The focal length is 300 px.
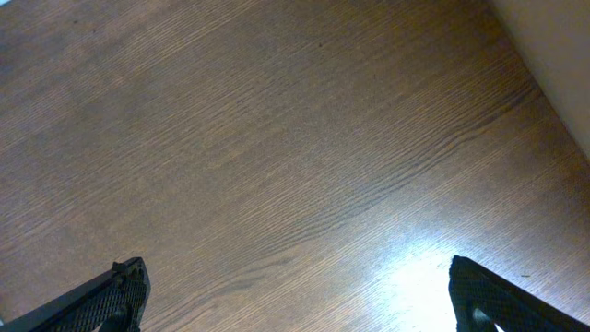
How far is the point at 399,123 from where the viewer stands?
0.35 meters

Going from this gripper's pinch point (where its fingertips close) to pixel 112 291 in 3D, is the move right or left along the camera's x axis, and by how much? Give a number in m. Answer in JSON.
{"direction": "left", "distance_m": 0.047}

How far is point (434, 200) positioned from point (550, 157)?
0.510 feet

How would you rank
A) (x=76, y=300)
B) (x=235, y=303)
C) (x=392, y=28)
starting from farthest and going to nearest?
(x=392, y=28) > (x=235, y=303) > (x=76, y=300)

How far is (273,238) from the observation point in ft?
1.11

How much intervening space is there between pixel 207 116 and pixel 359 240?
0.739 feet

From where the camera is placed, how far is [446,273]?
0.34 metres

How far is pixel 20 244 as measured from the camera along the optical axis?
0.33 meters

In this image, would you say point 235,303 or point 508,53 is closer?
point 235,303

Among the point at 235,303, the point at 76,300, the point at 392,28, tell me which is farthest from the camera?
the point at 392,28

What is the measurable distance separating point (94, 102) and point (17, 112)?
86mm

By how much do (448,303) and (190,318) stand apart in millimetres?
294

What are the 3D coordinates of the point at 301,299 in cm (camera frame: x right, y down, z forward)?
(1.1, 15.2, 33.6)

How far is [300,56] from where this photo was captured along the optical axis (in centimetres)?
35.3

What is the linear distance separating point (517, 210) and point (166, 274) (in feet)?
1.36

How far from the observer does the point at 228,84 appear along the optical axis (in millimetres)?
348

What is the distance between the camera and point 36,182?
1.088 feet

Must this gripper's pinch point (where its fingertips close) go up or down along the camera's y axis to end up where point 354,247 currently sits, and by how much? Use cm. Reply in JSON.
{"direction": "down", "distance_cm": 6.0}

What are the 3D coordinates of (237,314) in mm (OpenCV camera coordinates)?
(-61, 167, 333)

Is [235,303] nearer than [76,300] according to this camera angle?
No

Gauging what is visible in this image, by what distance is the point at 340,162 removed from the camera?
34.8 cm

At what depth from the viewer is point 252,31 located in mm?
352

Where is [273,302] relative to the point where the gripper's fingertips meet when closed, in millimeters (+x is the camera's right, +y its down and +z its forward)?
(-21, 119, 240)

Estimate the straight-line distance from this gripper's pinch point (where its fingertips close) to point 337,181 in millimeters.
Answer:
257

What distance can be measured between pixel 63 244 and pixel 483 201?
484 mm

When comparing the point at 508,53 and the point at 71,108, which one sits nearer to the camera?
the point at 71,108

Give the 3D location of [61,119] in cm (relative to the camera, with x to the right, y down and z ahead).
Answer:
(-26.3, -5.2, 33.7)
